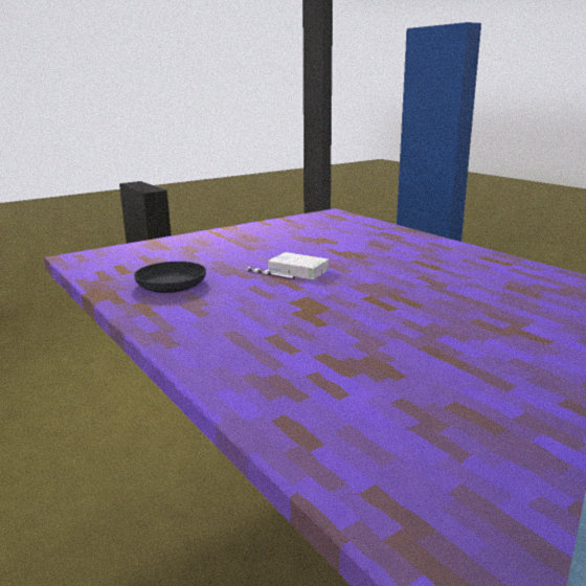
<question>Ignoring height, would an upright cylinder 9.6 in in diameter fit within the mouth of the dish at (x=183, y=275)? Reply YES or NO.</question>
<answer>NO</answer>
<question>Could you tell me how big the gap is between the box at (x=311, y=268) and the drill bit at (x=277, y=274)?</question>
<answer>about 0.3 in</answer>
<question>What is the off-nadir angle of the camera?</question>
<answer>about 70°</answer>
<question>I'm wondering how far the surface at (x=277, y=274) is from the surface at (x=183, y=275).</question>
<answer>about 6.7 in</answer>
